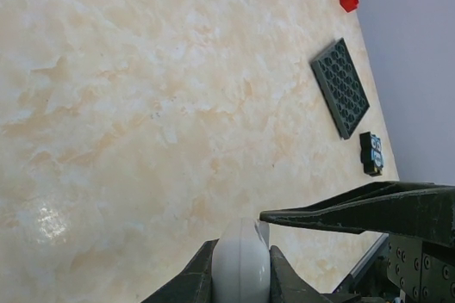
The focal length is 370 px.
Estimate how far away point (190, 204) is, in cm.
32.9
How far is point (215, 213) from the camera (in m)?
0.350
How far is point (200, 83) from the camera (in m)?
0.359
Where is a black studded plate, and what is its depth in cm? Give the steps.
Pixel: (332, 65)
Opposite edges: (325, 49), (357, 125)
Size in pixels = sqrt((357 - 325)^2 + (125 - 49)^2) = 82 px
Actual size: about 13.0 cm
Depth = focal length * actual size / size in pixels = 370 * 13.0 / 82 = 58.7 cm
